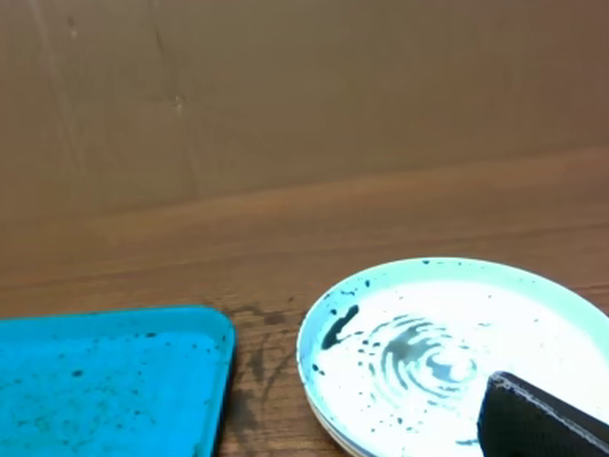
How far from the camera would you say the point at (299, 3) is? 529 mm
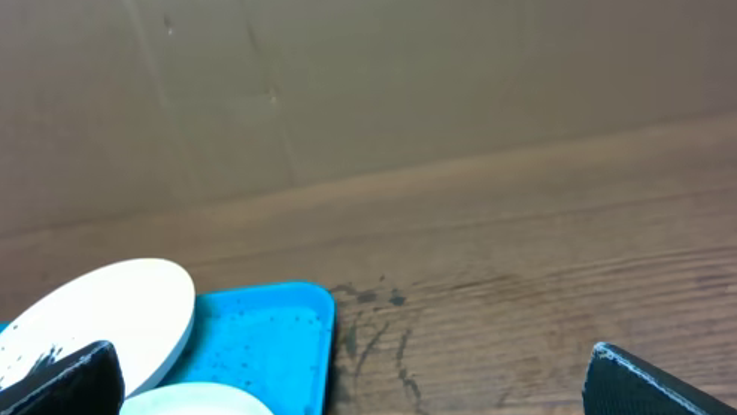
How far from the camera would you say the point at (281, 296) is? 413 mm
